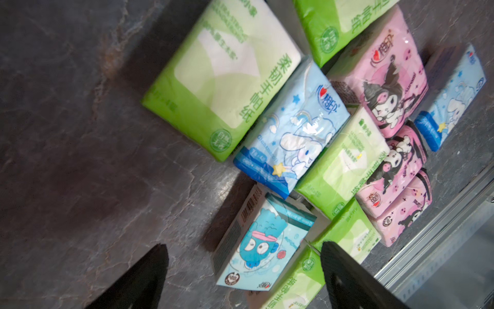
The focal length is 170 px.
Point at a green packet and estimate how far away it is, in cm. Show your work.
Position in the image: (235, 59)
Endpoints: (185, 39), (269, 101)
Size in pixels = √((269 − 185)² + (101 − 39)²) = 104 px
True size ≈ 4.9 cm
Distance = focal length × true size / size in pixels = 170 × 4.9 / 104 = 8.0 cm
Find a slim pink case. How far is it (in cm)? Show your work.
Position in the image: (414, 200)
Endpoints: (379, 232), (430, 185)
Size in pixels = √((430 − 379)² + (232 − 185)²) = 69 px
True size ≈ 7.0 cm
Distance = focal length × true size / size in pixels = 170 × 7.0 / 69 = 17.2 cm
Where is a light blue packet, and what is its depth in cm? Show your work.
Position in the image: (306, 115)
Endpoints: (255, 180), (330, 83)
Size in pixels = √((330 − 255)² + (180 − 83)²) = 123 px
True size ≈ 7.2 cm
Distance = focal length × true size / size in pixels = 170 × 7.2 / 123 = 10.0 cm
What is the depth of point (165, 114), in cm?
8.2
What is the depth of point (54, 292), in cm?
11.5
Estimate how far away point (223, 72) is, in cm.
8.4
